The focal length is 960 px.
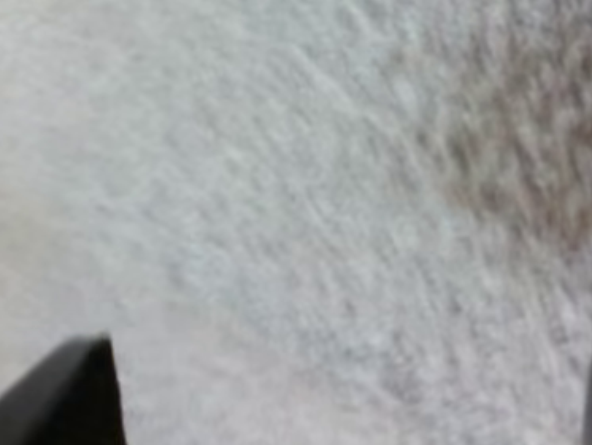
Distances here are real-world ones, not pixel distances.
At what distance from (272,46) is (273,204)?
0.104 feet

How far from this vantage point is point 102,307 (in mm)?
240

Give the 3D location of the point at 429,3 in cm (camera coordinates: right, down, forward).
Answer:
(2.2, -3.6, 16.0)

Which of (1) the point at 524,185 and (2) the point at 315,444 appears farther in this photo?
(2) the point at 315,444

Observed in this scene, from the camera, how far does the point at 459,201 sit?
0.547 feet

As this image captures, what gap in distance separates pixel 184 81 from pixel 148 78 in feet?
0.036

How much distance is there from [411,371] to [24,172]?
0.117m

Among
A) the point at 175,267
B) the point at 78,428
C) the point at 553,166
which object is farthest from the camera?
the point at 175,267

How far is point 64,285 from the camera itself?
247 mm

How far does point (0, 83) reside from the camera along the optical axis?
24.2cm

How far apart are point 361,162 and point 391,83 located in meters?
0.017

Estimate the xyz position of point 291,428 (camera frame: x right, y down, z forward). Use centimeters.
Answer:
(-0.1, 4.4, 20.8)

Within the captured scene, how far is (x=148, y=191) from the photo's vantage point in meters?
0.217

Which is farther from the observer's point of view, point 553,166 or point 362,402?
point 362,402

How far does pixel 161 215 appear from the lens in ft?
0.711

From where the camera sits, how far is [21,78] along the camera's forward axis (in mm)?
236

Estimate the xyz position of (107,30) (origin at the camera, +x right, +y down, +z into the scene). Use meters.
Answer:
(-0.042, -0.042, 0.212)

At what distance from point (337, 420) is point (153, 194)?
64 millimetres

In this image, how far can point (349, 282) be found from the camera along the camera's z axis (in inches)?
7.36

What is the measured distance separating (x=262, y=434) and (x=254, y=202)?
5.4cm

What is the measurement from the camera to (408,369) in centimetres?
18.3

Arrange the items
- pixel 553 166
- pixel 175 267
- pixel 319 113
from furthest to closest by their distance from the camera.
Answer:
pixel 175 267, pixel 319 113, pixel 553 166
